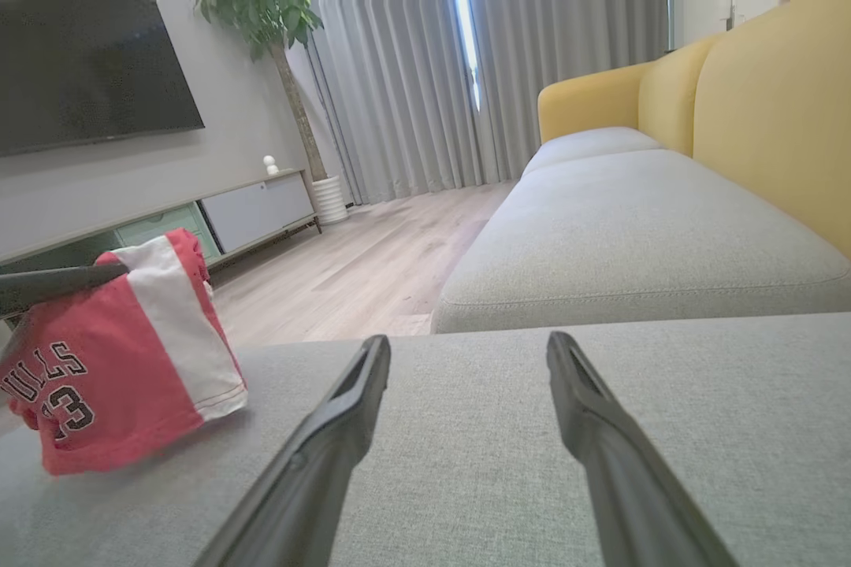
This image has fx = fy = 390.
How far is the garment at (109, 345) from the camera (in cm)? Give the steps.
True span ≈ 12.3 cm
Edge pixels: (82, 291), (160, 446)
Span in pixels = √((160 - 82)² + (446 - 291)²) = 174 px
Distance from the camera = focal length × true span / span in pixels = 390 × 12.3 / 174 = 27.6 cm
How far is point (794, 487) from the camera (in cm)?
17.4
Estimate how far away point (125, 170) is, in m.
2.042
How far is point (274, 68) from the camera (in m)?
3.067
